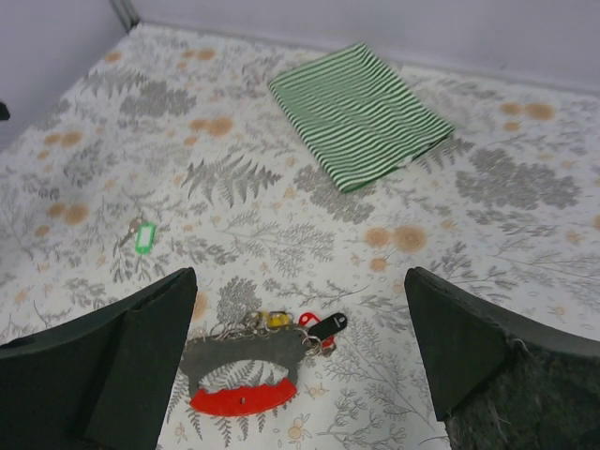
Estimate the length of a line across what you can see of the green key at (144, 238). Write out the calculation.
Physical size ≈ 4.6 cm
Opposite edges: (142, 253), (147, 222)
Size in pixels = √((147 - 142)² + (253 - 222)²) = 31 px
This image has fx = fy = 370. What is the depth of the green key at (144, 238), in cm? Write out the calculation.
Depth = focal length · physical size / size in pixels = 370 · 4.6 / 31 = 54.9 cm
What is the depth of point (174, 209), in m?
0.543
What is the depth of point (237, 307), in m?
0.452
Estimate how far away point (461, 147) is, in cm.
53.5
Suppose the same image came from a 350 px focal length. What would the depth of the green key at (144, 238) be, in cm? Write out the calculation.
Depth = focal length · physical size / size in pixels = 350 · 4.6 / 31 = 51.9 cm
